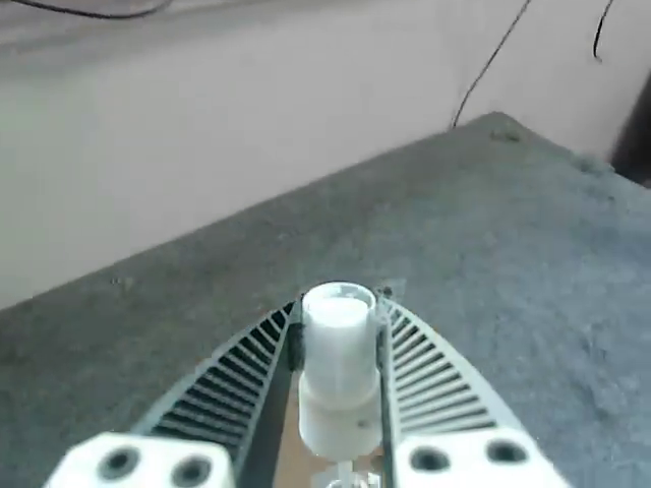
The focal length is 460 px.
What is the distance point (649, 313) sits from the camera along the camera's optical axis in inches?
17.11

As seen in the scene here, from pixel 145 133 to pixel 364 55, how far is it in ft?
0.848

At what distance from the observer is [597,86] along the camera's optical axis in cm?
87.3

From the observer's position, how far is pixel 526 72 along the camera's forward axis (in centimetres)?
71.8

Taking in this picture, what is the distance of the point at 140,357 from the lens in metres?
0.402

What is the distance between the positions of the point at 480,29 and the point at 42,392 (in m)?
0.643

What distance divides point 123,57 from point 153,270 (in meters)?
0.205

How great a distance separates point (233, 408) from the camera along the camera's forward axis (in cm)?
9.2

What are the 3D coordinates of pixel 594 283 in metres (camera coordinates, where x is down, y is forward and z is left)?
(0.040, 0.463, -0.270)

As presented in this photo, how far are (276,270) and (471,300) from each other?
197mm

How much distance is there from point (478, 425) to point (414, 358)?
22mm

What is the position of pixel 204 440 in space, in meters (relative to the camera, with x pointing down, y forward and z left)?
(0.036, 0.085, 0.022)

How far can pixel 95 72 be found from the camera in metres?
0.375

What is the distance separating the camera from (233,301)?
44.6 cm

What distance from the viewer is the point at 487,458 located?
0.073 meters

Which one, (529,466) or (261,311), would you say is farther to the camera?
(261,311)

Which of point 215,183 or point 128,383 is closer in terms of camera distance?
point 128,383

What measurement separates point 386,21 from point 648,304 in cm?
39.9

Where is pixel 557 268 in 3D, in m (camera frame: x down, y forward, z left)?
(0.026, 0.477, -0.240)

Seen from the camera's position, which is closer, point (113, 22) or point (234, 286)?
point (113, 22)

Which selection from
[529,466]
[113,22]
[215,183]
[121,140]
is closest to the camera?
[529,466]

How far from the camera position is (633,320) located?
429mm

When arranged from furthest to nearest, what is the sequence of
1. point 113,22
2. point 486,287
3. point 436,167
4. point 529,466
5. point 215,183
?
point 436,167 → point 215,183 → point 486,287 → point 113,22 → point 529,466
